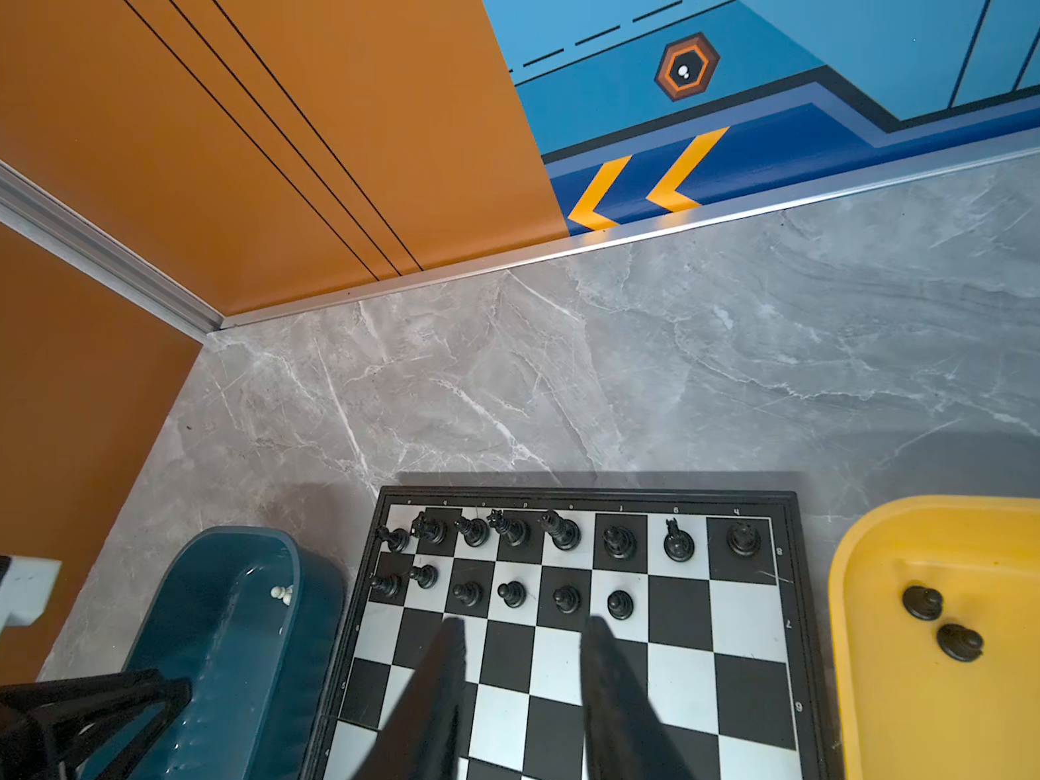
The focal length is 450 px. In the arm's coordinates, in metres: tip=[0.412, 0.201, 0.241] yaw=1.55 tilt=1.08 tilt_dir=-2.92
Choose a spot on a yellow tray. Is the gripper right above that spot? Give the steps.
Yellow tray: at (1000, 722)
Going straight down, the gripper lands at: (661, 666)
Offset right in the picture ≈ 0.146 m
Offset up in the picture ≈ -0.022 m
Picture right, in the arm's axes = (cos(yaw), sin(yaw)) = (cos(1.55), sin(1.55)) = (0.021, 1.000)
Picture up, in the arm's axes = (-sin(yaw), cos(yaw)) = (-1.000, 0.021)
Move = offset right × picture right + offset up × picture up = 0.146 × (0.021, 1.000) + (-0.022) × (-1.000, 0.021) = (0.025, 0.146) m
Goal = tip + move = (0.412, 0.201) + (0.025, 0.146) = (0.437, 0.347) m
Length of the move = √(0.025² + 0.146²) = 0.148 m
Lined up (within 0.02 m)? 0.148 ≥ 0.02, so no
